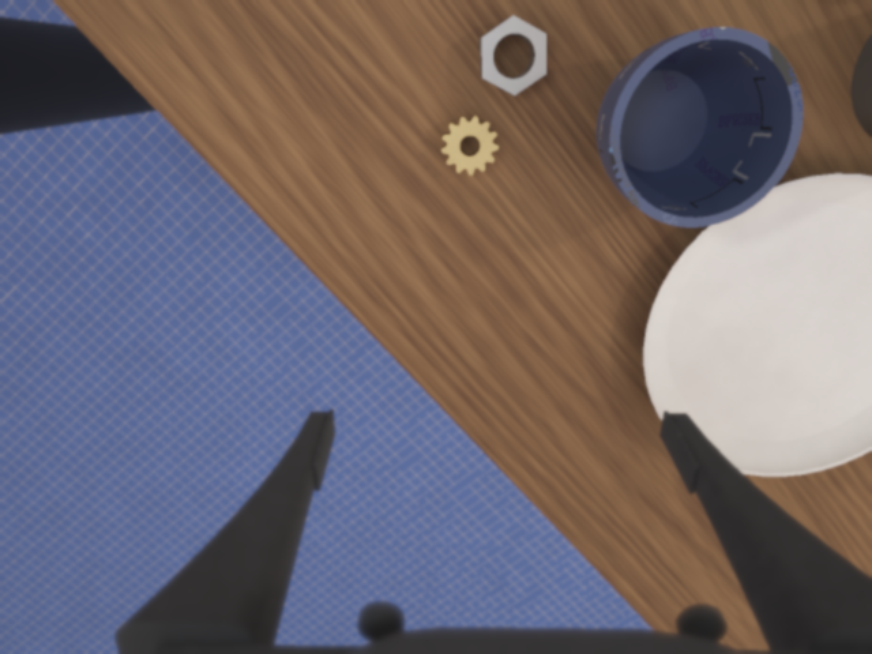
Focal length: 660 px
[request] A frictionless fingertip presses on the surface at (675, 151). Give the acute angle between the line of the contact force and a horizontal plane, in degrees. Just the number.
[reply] 90
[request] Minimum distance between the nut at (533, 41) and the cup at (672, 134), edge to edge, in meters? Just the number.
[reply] 0.025
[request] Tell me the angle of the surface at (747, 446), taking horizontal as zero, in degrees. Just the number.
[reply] 27
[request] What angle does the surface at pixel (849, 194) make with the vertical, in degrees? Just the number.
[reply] 59
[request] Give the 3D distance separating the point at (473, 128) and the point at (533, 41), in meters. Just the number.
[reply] 0.041
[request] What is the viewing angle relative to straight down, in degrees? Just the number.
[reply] 21
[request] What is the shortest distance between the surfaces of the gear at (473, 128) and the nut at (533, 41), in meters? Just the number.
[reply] 0.014
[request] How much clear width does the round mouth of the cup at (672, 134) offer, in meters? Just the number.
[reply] 0.061
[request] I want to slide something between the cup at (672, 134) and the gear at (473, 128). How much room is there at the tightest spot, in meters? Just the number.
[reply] 0.040
